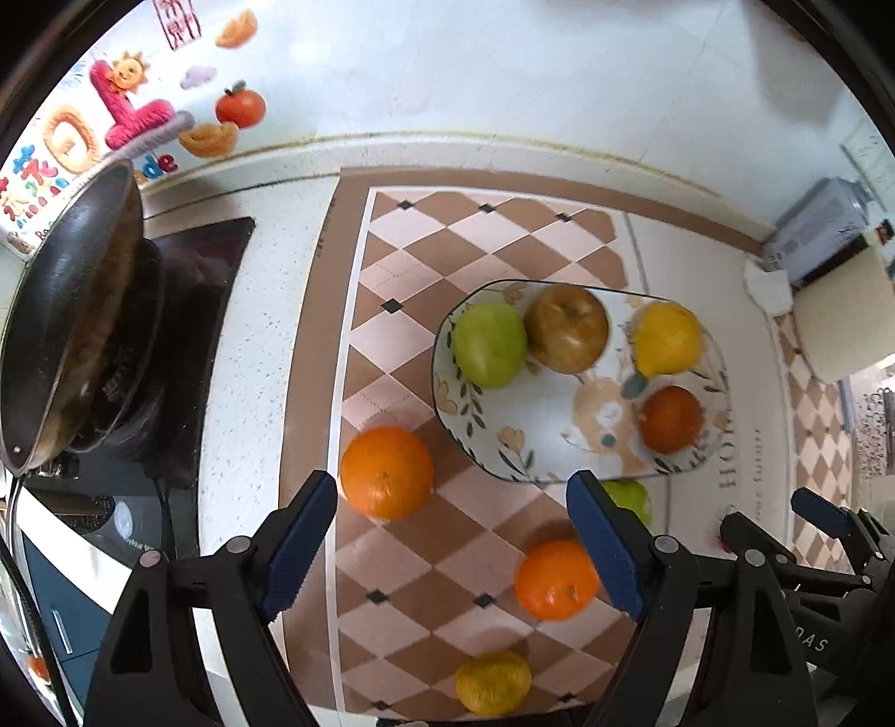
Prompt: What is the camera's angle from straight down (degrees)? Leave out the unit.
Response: 17

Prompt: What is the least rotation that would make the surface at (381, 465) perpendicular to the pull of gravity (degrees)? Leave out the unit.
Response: 10

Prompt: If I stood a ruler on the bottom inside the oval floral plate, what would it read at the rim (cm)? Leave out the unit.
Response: 2.1

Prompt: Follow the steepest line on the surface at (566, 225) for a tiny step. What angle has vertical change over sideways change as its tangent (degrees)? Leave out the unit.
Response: 0

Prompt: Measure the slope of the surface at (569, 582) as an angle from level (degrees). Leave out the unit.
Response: 8

